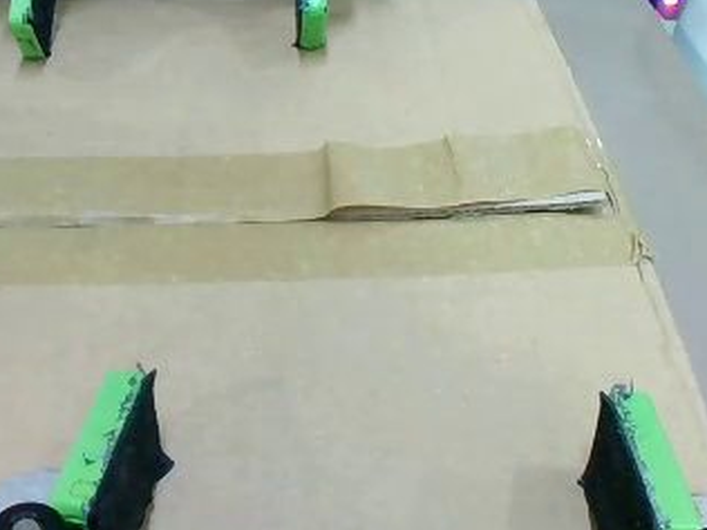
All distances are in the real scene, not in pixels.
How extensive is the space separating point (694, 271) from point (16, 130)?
284 mm

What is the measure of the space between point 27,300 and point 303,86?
108 mm

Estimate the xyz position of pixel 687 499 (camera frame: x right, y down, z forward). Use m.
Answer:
(0.048, 0.034, 0.107)

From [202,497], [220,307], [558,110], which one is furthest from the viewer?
[558,110]

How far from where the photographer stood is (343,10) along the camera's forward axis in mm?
273

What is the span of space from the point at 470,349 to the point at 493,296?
0.019 meters

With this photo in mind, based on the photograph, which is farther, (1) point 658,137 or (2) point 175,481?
(1) point 658,137

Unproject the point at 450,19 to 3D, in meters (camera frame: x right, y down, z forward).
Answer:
(0.034, -0.084, 0.270)

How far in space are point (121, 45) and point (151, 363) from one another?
0.132 metres

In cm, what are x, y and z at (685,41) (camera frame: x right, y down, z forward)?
(28.4, -18.6, 63.3)

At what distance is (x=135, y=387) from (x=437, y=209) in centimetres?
10.1

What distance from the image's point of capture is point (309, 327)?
178 mm

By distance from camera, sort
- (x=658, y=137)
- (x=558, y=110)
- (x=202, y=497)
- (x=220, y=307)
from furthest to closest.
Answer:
1. (x=658, y=137)
2. (x=558, y=110)
3. (x=220, y=307)
4. (x=202, y=497)

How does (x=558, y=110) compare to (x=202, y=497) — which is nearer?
(x=202, y=497)

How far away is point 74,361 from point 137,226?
47 millimetres

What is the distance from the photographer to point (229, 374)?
16.3cm

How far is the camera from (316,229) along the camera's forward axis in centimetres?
20.0

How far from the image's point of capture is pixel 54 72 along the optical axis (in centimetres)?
24.4

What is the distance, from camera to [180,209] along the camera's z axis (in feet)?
0.664

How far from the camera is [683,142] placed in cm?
40.8

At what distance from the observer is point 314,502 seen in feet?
0.471

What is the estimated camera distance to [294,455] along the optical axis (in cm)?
15.1
